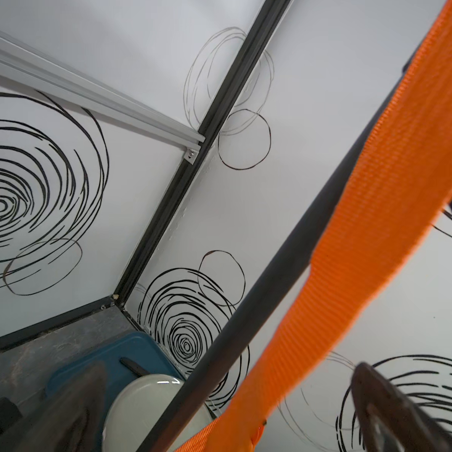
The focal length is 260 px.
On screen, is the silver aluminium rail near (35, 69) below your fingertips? No.
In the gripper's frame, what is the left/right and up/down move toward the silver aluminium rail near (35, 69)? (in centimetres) The gripper should go 18.9 cm left and 10.3 cm up.
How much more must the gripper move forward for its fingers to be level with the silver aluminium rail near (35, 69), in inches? The silver aluminium rail near (35, 69): 8.9 in.
